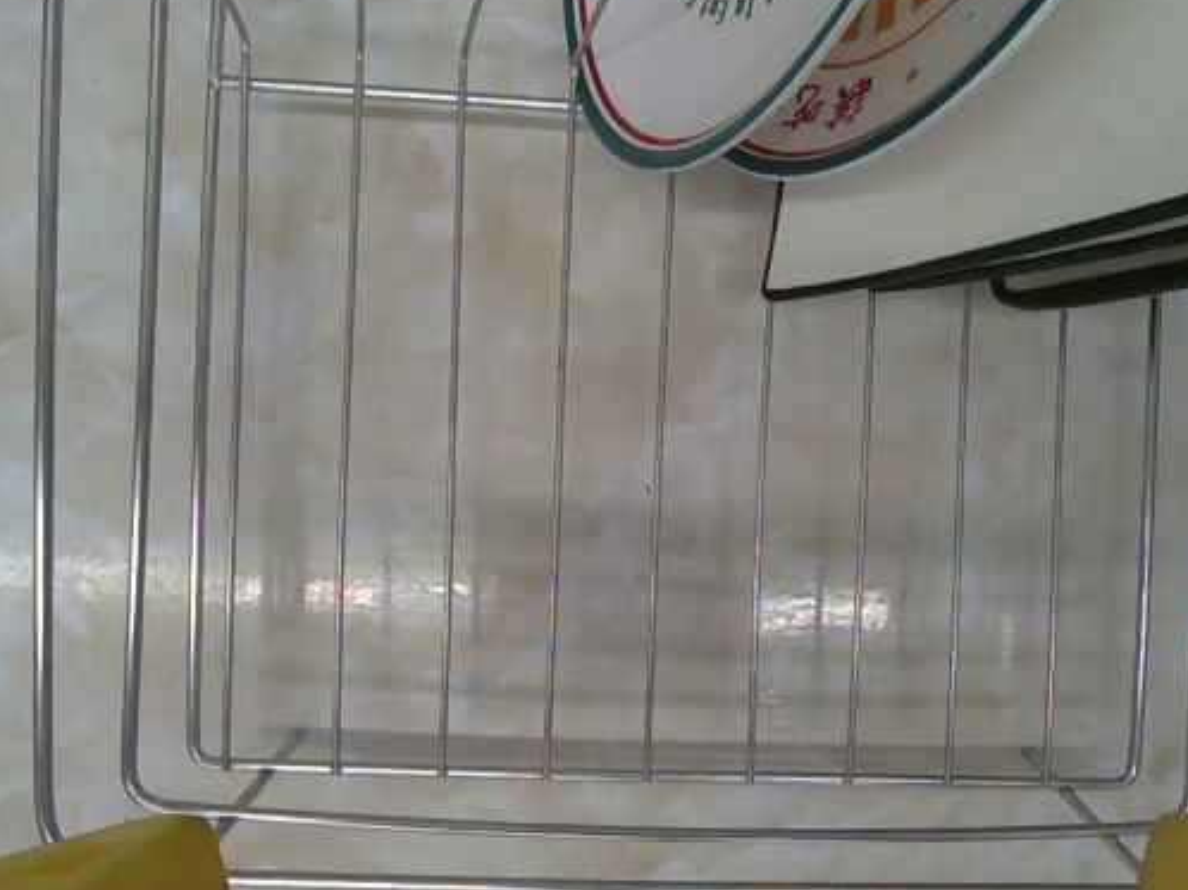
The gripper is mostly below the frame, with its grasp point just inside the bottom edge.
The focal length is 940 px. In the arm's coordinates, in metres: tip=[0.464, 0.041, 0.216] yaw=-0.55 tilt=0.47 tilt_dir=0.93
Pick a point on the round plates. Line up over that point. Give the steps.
Round plates: at (714, 34)
Where the gripper would land: (647, 633)
Offset right in the image ≈ 0.016 m
Offset up in the image ≈ 0.152 m
Image right, in the arm's axes = (cos(yaw), sin(yaw)) = (cos(-0.55), sin(-0.55)) = (0.853, -0.523)
Image up, in the arm's axes = (-sin(yaw), cos(yaw)) = (0.523, 0.853)
Move = offset right × image right + offset up × image up = 0.016 × (0.853, -0.523) + 0.152 × (0.523, 0.853) = (0.093, 0.121) m
Target = tip + move = (0.464, 0.041) + (0.093, 0.121) = (0.557, 0.162) m
Length of the move = √(0.093² + 0.121²) = 0.153 m
Lined up to begin with (within 0.02 m)? 0.153 ≥ 0.02, so no
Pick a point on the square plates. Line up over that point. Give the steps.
Square plates: at (1081, 153)
Where the gripper would land: (647, 633)
Offset right in the image ≈ 0.086 m
Offset up in the image ≈ 0.108 m
Image right, in the arm's axes = (cos(yaw), sin(yaw)) = (cos(-0.55), sin(-0.55)) = (0.853, -0.523)
Image up, in the arm's axes = (-sin(yaw), cos(yaw)) = (0.523, 0.853)
Move = offset right × image right + offset up × image up = 0.086 × (0.853, -0.523) + 0.108 × (0.523, 0.853) = (0.130, 0.047) m
Target = tip + move = (0.464, 0.041) + (0.130, 0.047) = (0.594, 0.088) m
Length of the move = √(0.130² + 0.047²) = 0.138 m
Lined up to begin with (within 0.02 m)? 0.138 ≥ 0.02, so no
